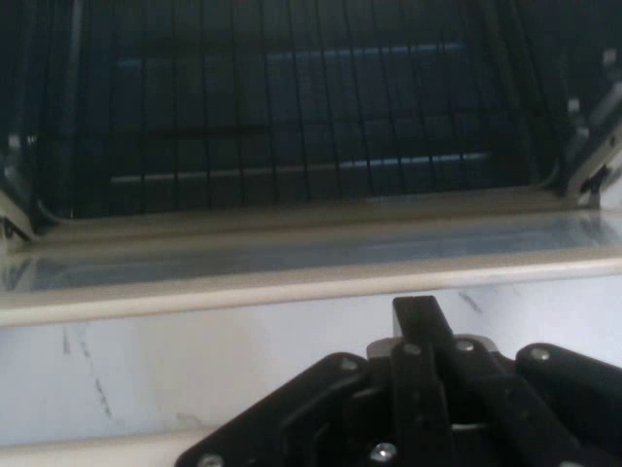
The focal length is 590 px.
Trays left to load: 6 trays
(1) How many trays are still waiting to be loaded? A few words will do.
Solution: 6 trays
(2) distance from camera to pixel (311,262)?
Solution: 43.2 centimetres
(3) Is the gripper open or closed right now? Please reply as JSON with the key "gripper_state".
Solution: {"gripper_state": "closed"}
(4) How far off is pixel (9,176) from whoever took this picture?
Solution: 37.1 centimetres
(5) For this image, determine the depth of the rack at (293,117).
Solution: 47.6 centimetres
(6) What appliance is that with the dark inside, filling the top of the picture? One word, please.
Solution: Oven
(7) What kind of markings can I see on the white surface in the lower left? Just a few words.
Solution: Faint grey streaks
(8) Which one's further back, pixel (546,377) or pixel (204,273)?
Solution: pixel (204,273)
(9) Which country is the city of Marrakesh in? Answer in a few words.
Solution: Morocco
